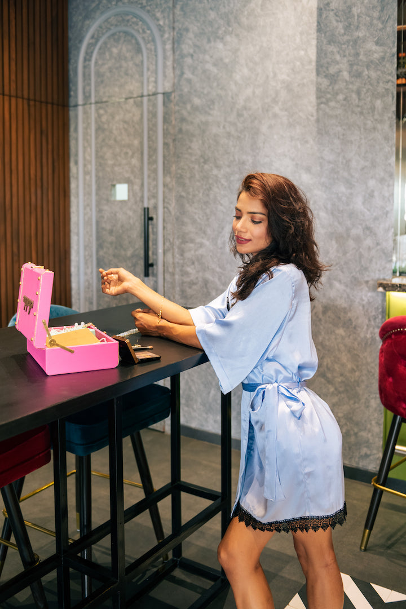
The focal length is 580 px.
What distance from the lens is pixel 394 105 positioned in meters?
3.04

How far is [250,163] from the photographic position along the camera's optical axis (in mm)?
3549

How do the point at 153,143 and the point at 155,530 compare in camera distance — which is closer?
the point at 155,530

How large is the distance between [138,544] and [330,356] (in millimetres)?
1488

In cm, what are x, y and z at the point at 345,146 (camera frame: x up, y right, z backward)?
(87, 79, -319)

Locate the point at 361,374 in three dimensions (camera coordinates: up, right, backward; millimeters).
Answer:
(-395, 897, -3297)

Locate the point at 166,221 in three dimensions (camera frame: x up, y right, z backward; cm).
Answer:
(56, -25, -392)

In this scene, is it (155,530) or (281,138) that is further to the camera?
(281,138)

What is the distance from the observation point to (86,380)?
1507 mm

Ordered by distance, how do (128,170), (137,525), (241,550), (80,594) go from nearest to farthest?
(241,550) < (80,594) < (137,525) < (128,170)

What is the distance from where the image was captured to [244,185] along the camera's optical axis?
1887 millimetres

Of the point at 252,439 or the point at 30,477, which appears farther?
the point at 30,477

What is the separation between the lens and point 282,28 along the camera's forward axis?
10.9 ft

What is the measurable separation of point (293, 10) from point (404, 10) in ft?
2.00

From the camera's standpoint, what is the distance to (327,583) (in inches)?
68.1

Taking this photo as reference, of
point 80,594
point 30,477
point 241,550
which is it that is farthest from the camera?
point 30,477

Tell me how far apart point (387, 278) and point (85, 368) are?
2.08m

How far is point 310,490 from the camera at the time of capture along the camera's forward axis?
1720mm

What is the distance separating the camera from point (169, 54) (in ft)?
12.3

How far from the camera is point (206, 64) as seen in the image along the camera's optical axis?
363 centimetres

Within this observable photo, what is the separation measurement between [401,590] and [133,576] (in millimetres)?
1159

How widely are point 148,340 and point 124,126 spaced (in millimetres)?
2435

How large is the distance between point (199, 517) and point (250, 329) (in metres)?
0.92
